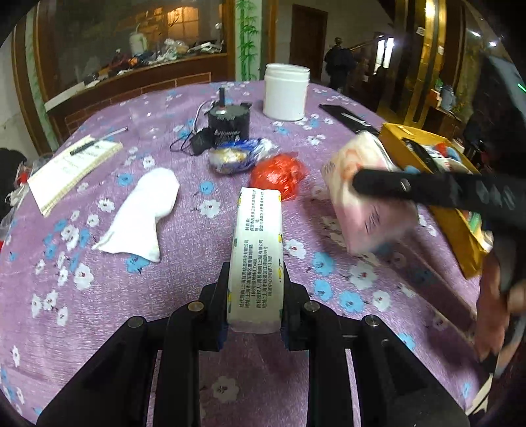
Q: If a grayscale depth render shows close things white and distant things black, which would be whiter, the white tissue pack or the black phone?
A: the white tissue pack
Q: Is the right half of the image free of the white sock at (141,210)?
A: yes
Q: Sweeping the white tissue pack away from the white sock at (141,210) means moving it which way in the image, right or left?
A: right
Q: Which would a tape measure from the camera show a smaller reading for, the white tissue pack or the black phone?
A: the white tissue pack
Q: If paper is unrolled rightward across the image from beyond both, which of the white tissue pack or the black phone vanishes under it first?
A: the white tissue pack
